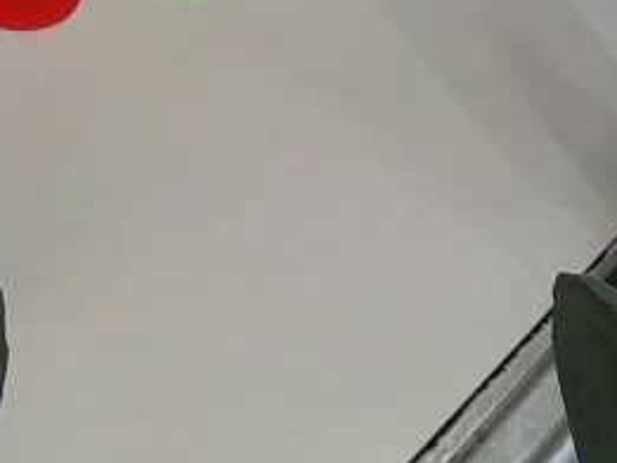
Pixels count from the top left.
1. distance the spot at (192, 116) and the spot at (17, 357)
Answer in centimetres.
Around 16 centimetres
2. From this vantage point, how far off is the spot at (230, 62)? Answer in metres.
Around 0.50 metres
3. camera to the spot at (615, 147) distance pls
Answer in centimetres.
Around 60 centimetres
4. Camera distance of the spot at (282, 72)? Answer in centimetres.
Around 51 centimetres
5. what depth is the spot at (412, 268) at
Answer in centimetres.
Around 50 centimetres
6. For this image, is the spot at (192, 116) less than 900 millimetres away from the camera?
Yep
